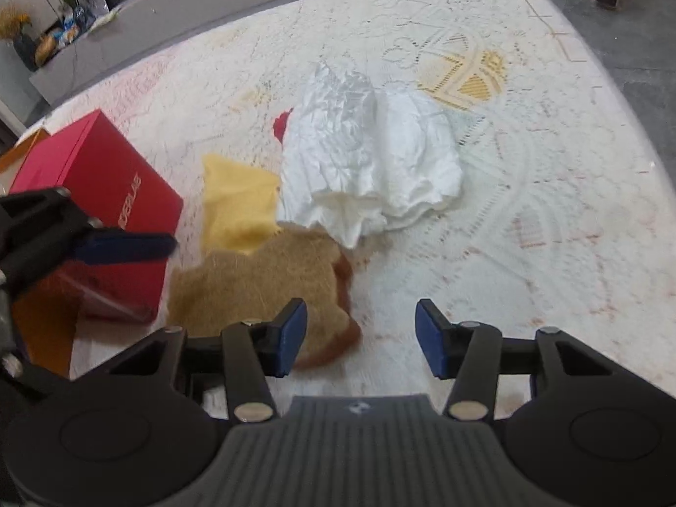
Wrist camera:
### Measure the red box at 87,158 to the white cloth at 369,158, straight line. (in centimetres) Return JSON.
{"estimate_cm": 18.2}

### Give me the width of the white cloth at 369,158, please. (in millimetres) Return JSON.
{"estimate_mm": 113}

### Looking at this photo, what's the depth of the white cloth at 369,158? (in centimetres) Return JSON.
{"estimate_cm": 21.3}

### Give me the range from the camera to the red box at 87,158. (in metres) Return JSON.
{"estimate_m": 0.183}

